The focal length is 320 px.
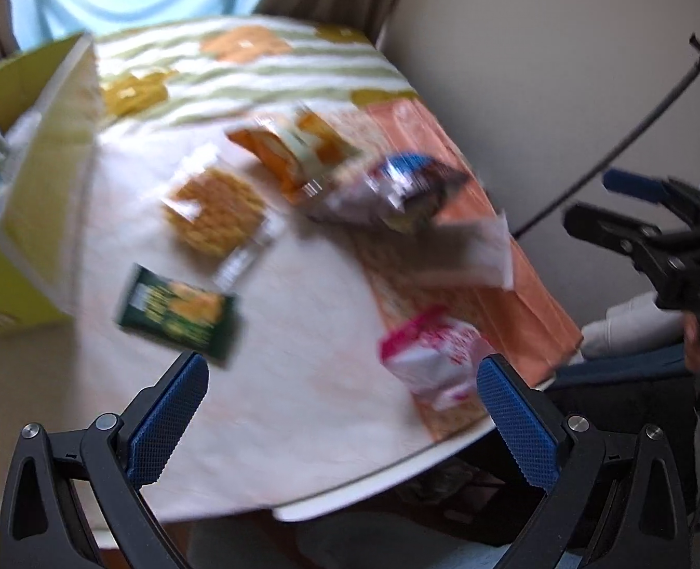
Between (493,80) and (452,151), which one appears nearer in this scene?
(452,151)

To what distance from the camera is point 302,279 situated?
0.271 meters

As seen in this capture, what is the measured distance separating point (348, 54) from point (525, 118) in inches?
23.27

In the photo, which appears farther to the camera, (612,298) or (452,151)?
(612,298)

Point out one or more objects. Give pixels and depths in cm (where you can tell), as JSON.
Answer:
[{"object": "yellow-green box", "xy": [40, 154]}, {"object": "orange-and-white pack", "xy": [292, 151], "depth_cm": 27.0}, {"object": "pink-and-white pack", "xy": [435, 357], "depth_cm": 21.4}, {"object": "green pack", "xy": [178, 313], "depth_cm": 22.2}]

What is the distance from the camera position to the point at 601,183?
0.539 meters

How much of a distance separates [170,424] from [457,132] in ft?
3.498

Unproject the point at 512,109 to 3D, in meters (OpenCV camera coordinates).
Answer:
(0.452, -0.470, 0.703)

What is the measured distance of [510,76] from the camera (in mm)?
666

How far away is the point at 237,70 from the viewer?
2.216ft

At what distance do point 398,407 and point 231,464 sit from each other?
13.5cm

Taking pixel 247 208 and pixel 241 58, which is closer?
pixel 247 208

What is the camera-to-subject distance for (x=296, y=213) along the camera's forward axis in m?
0.300

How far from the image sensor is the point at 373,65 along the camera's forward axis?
0.841 metres

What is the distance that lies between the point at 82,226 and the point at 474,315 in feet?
1.300

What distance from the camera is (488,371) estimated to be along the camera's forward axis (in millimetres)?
101

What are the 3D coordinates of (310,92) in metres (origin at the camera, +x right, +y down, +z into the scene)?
(-0.097, -0.477, 0.694)

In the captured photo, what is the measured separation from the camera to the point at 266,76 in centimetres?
69.0
